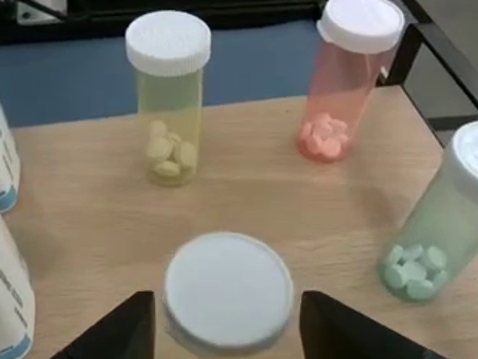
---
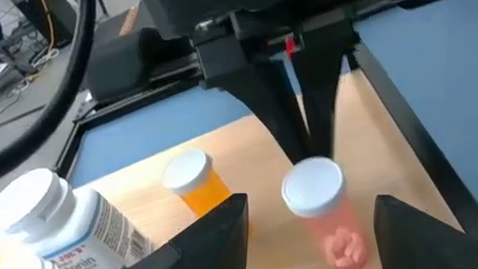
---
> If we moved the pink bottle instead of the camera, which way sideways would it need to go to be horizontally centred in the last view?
Left.
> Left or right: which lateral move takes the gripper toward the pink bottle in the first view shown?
Right.
